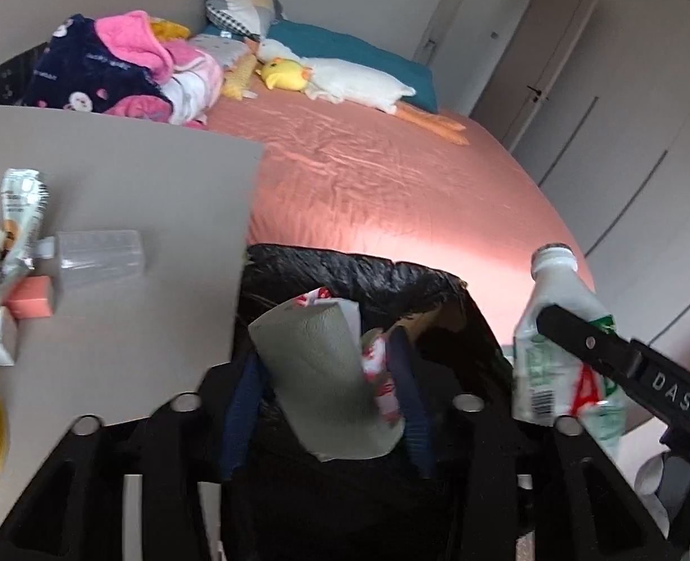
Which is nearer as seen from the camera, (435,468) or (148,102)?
(435,468)

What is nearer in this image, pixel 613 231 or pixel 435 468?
pixel 435 468

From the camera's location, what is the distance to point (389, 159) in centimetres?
116.1

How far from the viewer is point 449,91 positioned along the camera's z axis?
3723 millimetres

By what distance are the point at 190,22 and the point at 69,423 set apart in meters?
1.685

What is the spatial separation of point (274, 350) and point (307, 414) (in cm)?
2.5

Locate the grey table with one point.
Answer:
(132, 195)

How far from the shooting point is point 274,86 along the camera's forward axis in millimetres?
1240

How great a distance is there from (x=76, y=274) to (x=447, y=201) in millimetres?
1100

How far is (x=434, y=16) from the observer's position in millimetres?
2259

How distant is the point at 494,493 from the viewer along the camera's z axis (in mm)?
51

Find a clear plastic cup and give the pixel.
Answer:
(99, 259)

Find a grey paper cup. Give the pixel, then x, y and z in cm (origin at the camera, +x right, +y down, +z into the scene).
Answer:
[322, 380], at (-0.7, 3.1, 10.3)

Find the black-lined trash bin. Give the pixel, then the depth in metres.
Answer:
(361, 272), 0.459 metres

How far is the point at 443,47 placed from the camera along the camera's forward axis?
3319 millimetres

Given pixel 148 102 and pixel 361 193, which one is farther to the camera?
pixel 361 193

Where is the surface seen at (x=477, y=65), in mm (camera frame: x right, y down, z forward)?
(1696, -2642, 3501)

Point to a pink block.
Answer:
(30, 304)

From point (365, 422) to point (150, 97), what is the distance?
53.6 cm

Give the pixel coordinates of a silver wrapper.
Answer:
(19, 216)

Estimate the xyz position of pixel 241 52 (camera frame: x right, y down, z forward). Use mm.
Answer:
(-445, -985, 1219)

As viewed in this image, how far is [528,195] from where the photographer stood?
1478 mm

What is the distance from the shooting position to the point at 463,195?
3.896 ft
